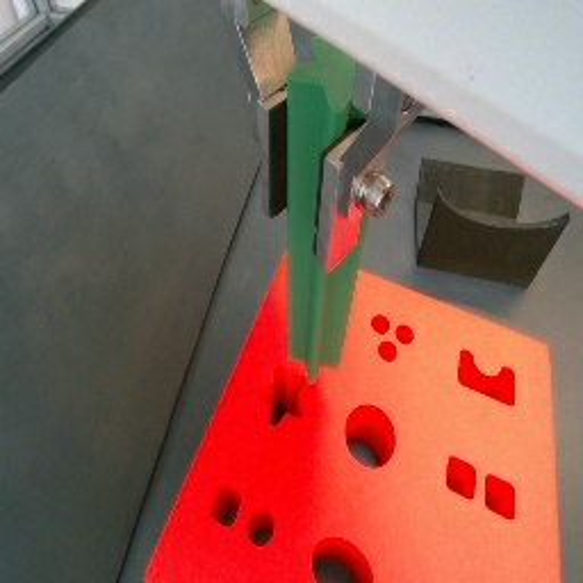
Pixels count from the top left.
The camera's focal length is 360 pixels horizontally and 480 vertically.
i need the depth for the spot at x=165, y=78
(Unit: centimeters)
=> 38.0 centimeters
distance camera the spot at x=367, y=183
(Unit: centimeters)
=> 10.8 centimeters
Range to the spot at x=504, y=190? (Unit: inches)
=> 16.6 inches
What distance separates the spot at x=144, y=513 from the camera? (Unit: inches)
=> 10.7 inches
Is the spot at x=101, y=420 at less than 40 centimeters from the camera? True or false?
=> true
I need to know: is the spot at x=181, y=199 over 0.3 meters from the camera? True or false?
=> true
